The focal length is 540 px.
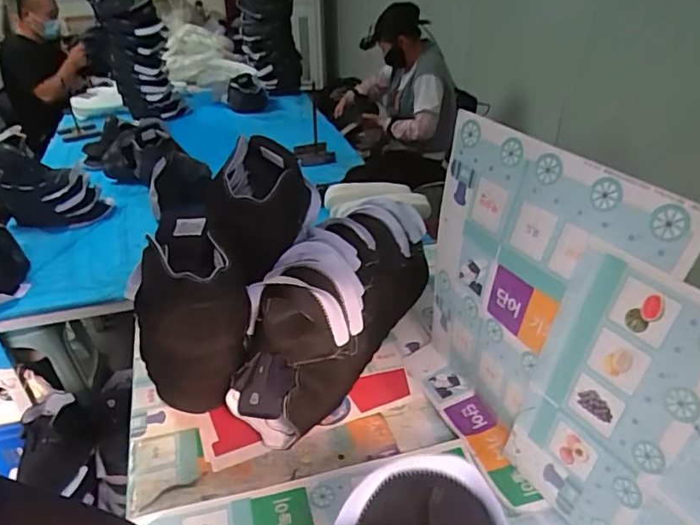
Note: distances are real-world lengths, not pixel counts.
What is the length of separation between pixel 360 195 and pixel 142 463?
0.942 m

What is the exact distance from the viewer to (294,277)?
0.886m

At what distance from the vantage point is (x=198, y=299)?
728 millimetres

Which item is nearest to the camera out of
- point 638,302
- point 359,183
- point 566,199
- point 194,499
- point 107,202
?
point 638,302

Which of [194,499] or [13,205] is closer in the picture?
[194,499]

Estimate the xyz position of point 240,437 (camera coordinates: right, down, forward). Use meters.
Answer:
(-0.190, 0.303, 0.897)

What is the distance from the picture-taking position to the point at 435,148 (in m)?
2.577

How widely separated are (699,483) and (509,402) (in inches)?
11.15

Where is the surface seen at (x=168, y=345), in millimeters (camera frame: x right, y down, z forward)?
(-276, 127, 798)

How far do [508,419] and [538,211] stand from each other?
33.6 centimetres

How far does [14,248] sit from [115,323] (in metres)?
0.967

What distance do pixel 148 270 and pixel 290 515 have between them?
1.374 ft

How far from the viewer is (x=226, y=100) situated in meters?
2.467

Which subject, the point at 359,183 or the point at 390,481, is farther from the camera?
the point at 359,183

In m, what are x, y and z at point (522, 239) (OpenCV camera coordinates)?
(0.243, -0.030, 0.772)

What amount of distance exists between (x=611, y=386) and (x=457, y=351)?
13.27 inches

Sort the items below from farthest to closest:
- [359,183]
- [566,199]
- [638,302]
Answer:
[359,183] > [566,199] > [638,302]

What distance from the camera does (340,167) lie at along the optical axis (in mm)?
1941

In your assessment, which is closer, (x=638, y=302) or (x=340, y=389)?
(x=638, y=302)

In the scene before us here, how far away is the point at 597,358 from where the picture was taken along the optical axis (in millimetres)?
674

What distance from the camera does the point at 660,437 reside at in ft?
2.033

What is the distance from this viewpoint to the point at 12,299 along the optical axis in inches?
49.32

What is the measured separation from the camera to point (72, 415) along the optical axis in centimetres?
132.9
